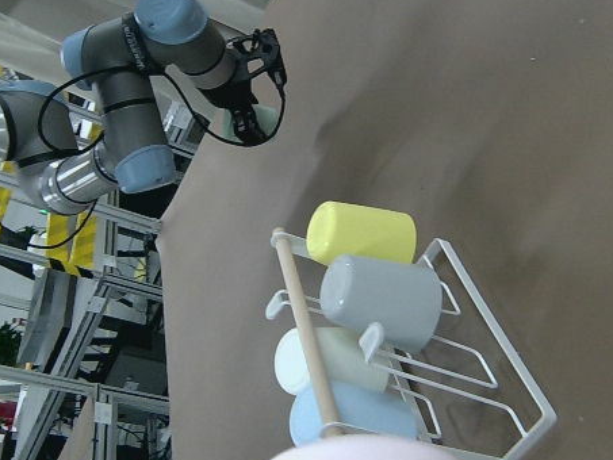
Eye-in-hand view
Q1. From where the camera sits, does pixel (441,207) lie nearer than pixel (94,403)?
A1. Yep.

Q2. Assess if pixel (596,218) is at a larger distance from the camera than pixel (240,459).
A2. Nope.

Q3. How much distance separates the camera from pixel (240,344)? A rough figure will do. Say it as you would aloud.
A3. One hundred six centimetres.

